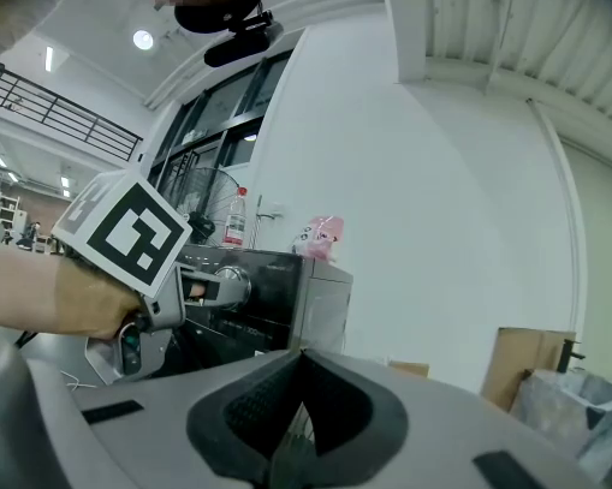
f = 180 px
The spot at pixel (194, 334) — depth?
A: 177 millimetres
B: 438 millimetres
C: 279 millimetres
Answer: C
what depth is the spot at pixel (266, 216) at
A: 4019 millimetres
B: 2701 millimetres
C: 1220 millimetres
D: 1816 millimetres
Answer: C
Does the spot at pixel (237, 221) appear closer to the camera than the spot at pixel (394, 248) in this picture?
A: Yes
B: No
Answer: A
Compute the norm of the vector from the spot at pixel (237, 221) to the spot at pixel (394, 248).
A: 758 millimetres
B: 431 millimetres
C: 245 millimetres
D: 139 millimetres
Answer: A
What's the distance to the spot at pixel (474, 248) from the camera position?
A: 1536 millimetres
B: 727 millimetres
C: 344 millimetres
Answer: B
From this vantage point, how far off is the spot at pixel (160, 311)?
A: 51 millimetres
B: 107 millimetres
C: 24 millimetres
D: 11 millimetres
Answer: B
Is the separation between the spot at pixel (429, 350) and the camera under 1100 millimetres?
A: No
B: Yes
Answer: B
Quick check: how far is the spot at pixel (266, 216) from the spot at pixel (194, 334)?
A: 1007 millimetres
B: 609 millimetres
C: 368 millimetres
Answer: A
